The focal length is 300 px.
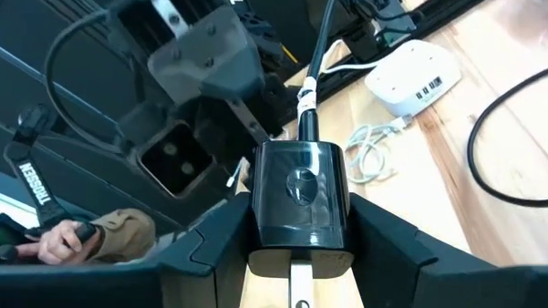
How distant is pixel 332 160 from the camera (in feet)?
0.313

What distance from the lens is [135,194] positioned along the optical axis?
7.560 feet

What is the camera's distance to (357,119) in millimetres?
499

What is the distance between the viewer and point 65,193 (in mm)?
2249

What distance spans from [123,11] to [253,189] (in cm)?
13.5

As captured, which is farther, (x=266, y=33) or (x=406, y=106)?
(x=406, y=106)

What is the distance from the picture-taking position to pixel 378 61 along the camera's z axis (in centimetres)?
52.6

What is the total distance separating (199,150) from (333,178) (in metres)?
0.144

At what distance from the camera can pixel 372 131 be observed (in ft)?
1.500

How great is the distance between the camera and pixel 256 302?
422 mm

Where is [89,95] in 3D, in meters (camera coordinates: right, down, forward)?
(-1.066, -0.340, 1.705)

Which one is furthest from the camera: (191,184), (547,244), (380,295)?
(547,244)

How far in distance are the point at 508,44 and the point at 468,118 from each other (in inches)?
4.69

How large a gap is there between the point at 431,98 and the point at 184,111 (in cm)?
34.1

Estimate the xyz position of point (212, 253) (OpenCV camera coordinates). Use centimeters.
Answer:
(-1.3, 2.1, 6.3)

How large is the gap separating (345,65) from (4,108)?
6.377 ft

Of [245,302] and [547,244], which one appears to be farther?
[245,302]

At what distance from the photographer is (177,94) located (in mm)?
163

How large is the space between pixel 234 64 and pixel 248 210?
0.262ft

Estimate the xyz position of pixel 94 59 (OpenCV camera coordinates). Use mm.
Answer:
(-972, -511, 1594)

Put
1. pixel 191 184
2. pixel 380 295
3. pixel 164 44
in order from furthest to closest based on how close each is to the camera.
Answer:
1. pixel 191 184
2. pixel 164 44
3. pixel 380 295

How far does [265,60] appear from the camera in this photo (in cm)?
29.3

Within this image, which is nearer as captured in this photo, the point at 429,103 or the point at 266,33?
the point at 266,33
